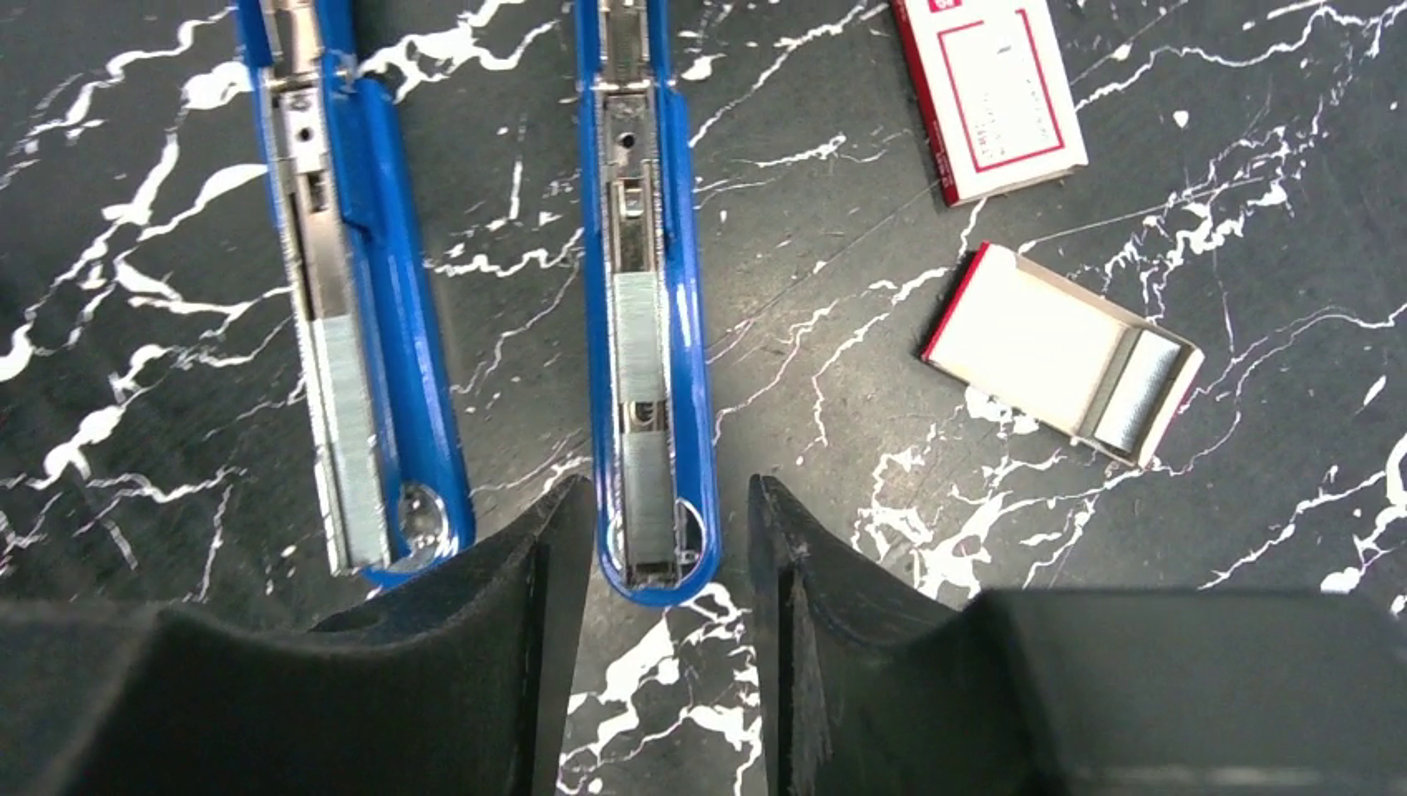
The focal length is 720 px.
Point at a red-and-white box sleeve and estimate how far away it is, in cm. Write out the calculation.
Location: (986, 92)
Endpoints: (919, 104), (1062, 66)
Apparent span = sqrt((1062 - 919)^2 + (104 - 66)^2) = 148 px
Actual span: about 4.1 cm
Distance = focal length * actual span / apparent span = 720 * 4.1 / 148 = 19.9 cm
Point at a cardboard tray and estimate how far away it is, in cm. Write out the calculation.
Location: (1046, 340)
Endpoints: (948, 296), (1173, 413)
Apparent span = sqrt((1173 - 948)^2 + (413 - 296)^2) = 254 px
Actual span: about 7.3 cm
Distance = focal length * actual span / apparent span = 720 * 7.3 / 254 = 20.7 cm
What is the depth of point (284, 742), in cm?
4.6
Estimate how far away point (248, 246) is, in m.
0.219
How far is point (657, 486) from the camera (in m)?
0.191
